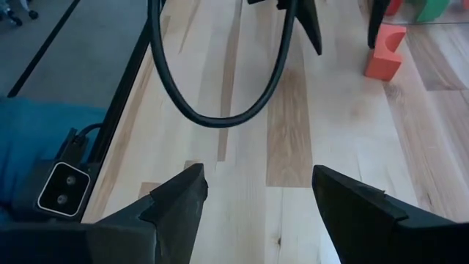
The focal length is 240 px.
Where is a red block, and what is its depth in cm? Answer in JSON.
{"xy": [385, 61], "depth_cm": 26.1}
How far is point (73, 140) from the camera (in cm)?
24.8
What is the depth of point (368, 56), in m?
0.302
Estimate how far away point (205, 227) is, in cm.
22.1
